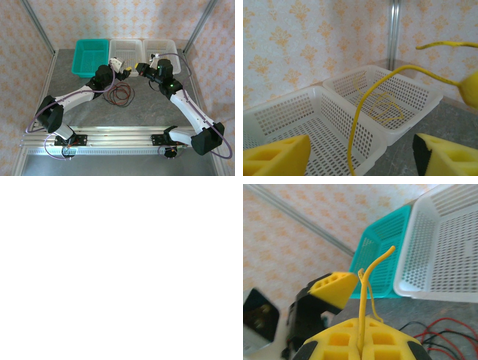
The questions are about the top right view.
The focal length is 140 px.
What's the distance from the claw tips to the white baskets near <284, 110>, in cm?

roughly 44.2 centimetres

